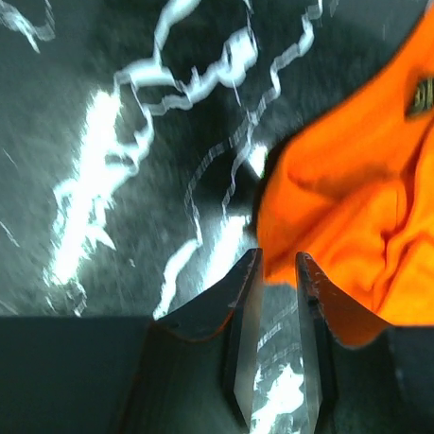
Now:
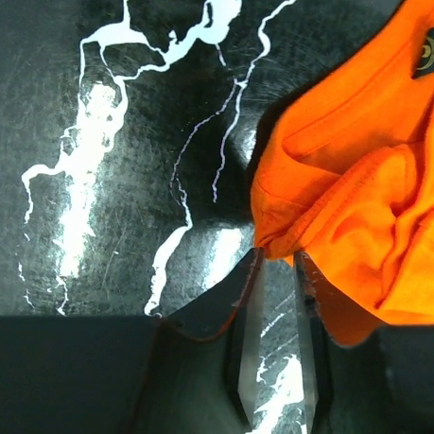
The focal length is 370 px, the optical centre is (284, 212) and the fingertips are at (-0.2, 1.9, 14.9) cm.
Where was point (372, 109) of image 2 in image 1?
[367, 144]
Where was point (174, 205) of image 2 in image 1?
[187, 222]
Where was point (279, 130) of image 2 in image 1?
[284, 161]
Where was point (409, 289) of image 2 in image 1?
[398, 307]
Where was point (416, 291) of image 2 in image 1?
[404, 309]
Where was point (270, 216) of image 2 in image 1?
[274, 238]
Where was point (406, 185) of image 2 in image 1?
[396, 214]
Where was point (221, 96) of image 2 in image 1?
[234, 127]
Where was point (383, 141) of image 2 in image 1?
[378, 172]
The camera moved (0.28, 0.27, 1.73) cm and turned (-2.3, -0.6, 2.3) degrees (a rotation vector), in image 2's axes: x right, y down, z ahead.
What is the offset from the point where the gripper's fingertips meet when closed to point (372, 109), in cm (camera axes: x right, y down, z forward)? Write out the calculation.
Same point in image 1: (367, 144)
Lens distortion: small
With the camera's turn undone = (367, 144) rotated by (2.3, 0.6, -2.3) degrees = (369, 125)
Disparity in y = 125 − 109 = 16 px
Pixels from centre = 125 − 212 = -87 px
Depth = (focal length × move down − pixels from centre × move ahead) / disparity = (370 × 0.27 − (-87) × 1.73) / 16 = (99.9 − (-150.51)) / 16 = 250.41 / 16 = 15.7 cm
Right of the camera = (x − centre x) × depth / focal length = (372 − 284) × 15.7 / 370 = 3.7 cm
Down from the camera = (y − centre y) × depth / focal length = (109 − 212) × 15.7 / 370 = -4.4 cm
From the fingertips = (right, down, depth) − fingertips = (3.7, -4.4, 15.7) − (-0.2, 1.9, 14.9) = (3.9, -6.3, 0.8) cm
Between the fingers? no
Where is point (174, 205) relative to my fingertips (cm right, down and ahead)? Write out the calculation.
Same point in image 1: (187, 222)
Lens distortion: small
With the camera's turn undone = (187, 222) rotated by (2.3, 0.6, -2.3) degrees = (191, 211)
Disparity in x = 191 − 174 = 17 px
Pixels from centre = 191 − 284 = -93 px
Depth = (focal length × move right − pixels from centre × move ahead) / disparity = (370 × 0.28 − (-93) × 1.73) / 17 = (103.6 − (-160.89)) / 17 = 264.49 / 17 = 15.6 cm
Right of the camera = (x − centre x) × depth / focal length = (174 − 284) × 15.6 / 370 = -4.6 cm
Down from the camera = (y − centre y) × depth / focal length = (205 − 212) × 15.6 / 370 = -0.3 cm
From the fingertips = (right, down, depth) − fingertips = (-4.6, -0.3, 15.6) − (-0.2, 1.9, 14.9) = (-4.4, -2.2, 0.7) cm
Between the fingers? no
